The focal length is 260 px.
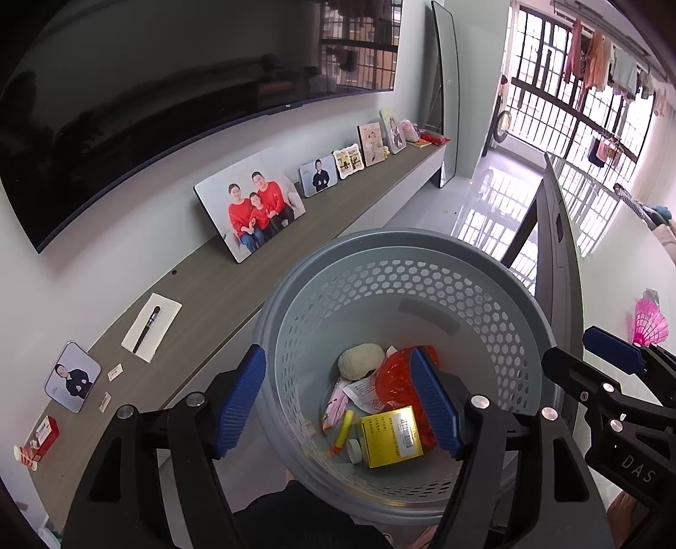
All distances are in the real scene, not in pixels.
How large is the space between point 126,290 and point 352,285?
0.640 metres

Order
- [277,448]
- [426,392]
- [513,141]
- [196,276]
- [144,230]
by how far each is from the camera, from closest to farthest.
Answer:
[426,392] < [277,448] < [144,230] < [196,276] < [513,141]

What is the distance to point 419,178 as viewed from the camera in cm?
128.0

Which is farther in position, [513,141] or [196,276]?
[513,141]

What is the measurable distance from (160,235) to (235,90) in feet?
1.372

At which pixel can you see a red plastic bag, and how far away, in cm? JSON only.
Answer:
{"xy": [393, 375], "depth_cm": 33.5}

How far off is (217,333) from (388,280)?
0.422m

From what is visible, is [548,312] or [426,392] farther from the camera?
[548,312]

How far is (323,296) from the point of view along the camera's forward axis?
26.3cm

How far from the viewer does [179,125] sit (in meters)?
0.398

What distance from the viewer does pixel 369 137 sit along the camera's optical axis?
3.341 feet

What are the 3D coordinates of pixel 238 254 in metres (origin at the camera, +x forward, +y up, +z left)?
(0.661, 0.075, 0.268)

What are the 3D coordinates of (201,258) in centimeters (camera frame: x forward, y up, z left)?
(67.5, 6.7, 39.5)

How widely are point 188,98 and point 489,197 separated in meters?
2.161

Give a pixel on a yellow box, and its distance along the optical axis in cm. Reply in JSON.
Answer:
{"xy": [391, 438], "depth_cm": 25.0}

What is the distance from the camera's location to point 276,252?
27.67 inches

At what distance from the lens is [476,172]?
212.3 centimetres

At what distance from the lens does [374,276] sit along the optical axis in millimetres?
289

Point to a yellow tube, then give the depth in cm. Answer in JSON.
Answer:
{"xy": [342, 431], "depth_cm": 34.1}

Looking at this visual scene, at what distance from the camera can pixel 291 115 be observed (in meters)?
0.730

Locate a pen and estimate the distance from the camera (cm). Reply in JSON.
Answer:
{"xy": [148, 325], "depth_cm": 52.1}

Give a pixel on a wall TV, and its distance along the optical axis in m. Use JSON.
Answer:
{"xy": [169, 105], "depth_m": 0.351}

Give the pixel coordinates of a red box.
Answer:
[42,438]
